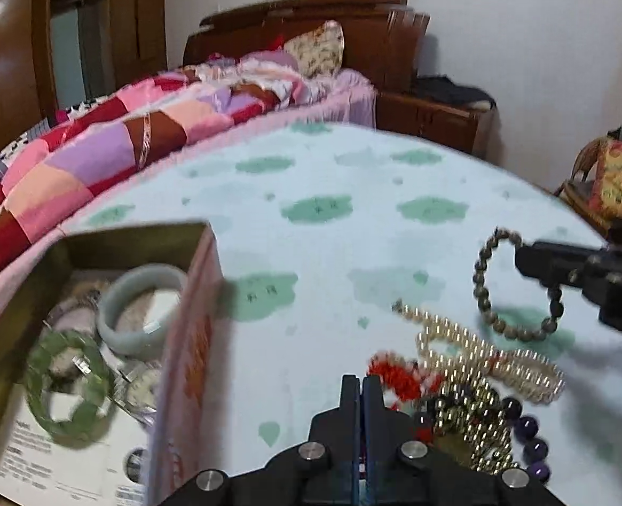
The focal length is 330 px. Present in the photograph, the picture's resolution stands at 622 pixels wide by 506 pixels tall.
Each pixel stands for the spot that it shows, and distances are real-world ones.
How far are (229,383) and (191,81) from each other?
1.527 meters

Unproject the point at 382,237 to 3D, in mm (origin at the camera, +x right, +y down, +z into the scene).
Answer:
(57, -13, 262)

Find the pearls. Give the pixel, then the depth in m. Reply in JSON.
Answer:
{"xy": [492, 359], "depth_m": 0.156}

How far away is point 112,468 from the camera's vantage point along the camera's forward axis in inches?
4.54

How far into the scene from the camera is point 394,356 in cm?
16.6

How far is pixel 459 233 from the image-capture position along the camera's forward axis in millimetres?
264

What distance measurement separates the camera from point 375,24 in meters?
1.453

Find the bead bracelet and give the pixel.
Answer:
(492,284)

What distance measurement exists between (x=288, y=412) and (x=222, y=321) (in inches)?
3.06

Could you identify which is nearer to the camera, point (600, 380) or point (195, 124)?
point (600, 380)

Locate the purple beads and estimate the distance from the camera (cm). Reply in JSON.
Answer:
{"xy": [532, 431], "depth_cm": 11.6}

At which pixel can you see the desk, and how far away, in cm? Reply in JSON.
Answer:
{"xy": [327, 252], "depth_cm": 25.1}

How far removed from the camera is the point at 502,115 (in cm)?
148.4

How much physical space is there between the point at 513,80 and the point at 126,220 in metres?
1.853

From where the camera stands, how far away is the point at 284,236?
0.269 metres

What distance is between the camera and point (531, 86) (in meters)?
1.295

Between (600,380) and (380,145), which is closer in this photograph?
(600,380)

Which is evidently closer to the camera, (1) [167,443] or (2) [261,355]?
(1) [167,443]

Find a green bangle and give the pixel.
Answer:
(68,386)

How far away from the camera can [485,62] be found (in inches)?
54.57

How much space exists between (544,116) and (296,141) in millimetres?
1643

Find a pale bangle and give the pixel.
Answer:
(142, 313)

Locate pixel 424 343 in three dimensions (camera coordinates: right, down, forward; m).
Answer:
(0.065, 0.052, 0.177)
